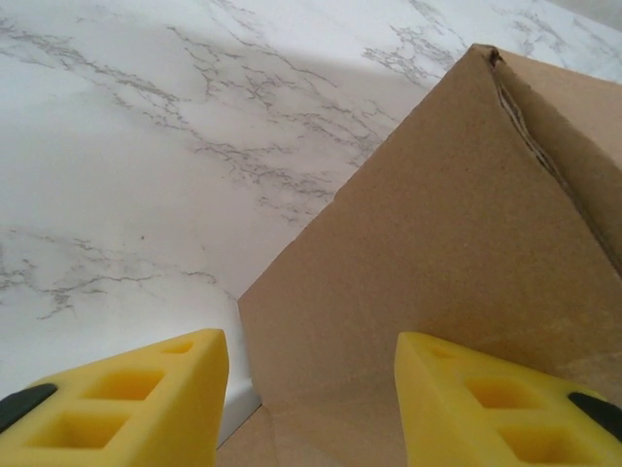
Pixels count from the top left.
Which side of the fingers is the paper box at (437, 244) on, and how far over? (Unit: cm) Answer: 2.9 cm right.
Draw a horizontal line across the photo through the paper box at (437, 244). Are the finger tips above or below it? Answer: Below.
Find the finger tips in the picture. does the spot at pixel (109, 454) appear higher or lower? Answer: Lower.
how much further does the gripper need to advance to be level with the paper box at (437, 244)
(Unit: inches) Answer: 0.3 in.
